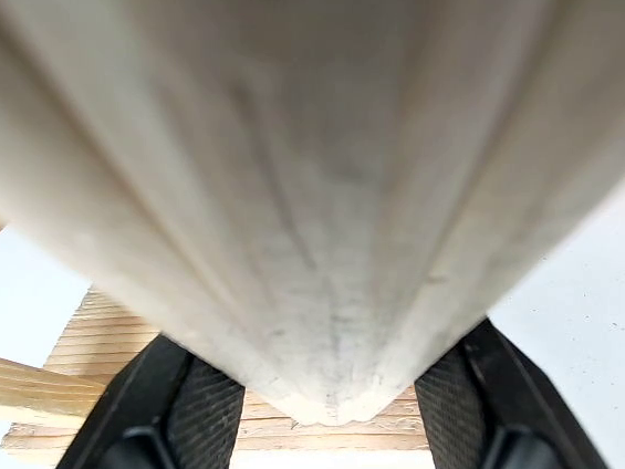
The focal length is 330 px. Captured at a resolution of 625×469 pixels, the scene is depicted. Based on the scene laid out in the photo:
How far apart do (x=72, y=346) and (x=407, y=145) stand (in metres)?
0.227

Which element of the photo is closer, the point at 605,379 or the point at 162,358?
the point at 162,358

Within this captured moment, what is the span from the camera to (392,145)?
0.120ft

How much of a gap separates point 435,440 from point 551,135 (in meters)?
0.065

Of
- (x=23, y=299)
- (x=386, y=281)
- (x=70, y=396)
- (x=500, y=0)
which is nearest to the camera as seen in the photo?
(x=500, y=0)

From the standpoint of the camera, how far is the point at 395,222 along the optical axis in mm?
43

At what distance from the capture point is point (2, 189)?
0.133ft

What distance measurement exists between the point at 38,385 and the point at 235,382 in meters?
0.124

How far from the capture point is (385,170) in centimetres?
3.8

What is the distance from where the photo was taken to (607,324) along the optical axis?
0.669ft

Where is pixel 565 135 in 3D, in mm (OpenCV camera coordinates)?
(28, -11, 38)

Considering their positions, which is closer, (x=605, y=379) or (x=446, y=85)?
(x=446, y=85)

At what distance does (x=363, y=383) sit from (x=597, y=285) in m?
0.238

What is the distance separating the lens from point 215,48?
0.104 feet

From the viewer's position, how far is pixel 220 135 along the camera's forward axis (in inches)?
1.42

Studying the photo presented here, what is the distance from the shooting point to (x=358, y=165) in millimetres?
38

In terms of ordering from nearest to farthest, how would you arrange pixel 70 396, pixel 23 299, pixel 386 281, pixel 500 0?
1. pixel 500 0
2. pixel 386 281
3. pixel 70 396
4. pixel 23 299

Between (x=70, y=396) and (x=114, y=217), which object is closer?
(x=114, y=217)

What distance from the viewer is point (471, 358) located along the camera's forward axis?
0.059 m

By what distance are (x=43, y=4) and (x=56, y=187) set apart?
0.019m

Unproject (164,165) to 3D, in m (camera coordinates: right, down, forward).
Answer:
(-0.016, -0.008, 0.038)

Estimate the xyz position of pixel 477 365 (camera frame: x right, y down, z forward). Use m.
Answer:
(0.029, 0.023, 0.058)
